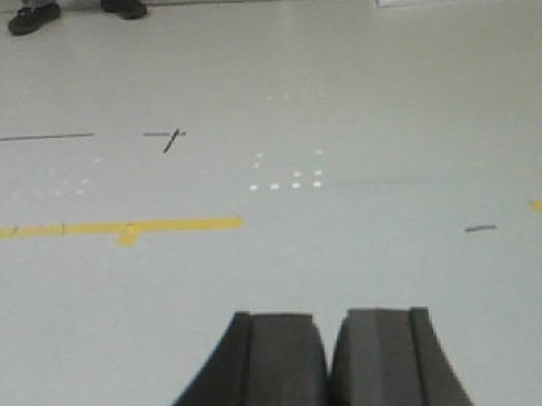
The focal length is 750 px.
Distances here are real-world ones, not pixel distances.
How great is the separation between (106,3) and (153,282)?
181.4 cm

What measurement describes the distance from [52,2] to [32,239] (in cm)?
161.3

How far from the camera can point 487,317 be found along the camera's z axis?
1.39m

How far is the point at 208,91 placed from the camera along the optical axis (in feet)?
7.78

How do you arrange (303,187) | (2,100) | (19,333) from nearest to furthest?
(19,333) < (303,187) < (2,100)

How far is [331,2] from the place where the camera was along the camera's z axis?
296.4 cm

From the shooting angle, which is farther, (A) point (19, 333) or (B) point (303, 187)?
(B) point (303, 187)

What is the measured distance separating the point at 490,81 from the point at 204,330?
1.24 metres

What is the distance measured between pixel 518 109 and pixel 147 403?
1298 millimetres

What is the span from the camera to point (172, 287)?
5.187 feet

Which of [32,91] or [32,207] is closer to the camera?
[32,207]

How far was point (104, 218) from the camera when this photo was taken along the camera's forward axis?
1.83 metres

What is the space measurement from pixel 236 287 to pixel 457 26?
1.50 meters

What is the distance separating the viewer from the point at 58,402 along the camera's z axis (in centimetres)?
135.9

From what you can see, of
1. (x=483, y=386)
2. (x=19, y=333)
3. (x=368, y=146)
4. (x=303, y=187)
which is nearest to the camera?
(x=483, y=386)

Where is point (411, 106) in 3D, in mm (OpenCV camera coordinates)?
(403, -278, 2140)

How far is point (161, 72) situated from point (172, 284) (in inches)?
44.97

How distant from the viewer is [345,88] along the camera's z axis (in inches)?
90.05

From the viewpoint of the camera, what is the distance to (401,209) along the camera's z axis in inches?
67.66

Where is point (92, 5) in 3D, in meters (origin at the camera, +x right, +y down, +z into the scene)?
(-0.750, -0.837, 3.233)

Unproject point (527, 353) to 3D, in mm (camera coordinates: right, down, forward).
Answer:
(448, 263, 1307)

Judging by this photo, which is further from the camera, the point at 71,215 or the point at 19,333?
the point at 71,215

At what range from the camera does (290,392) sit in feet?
0.41
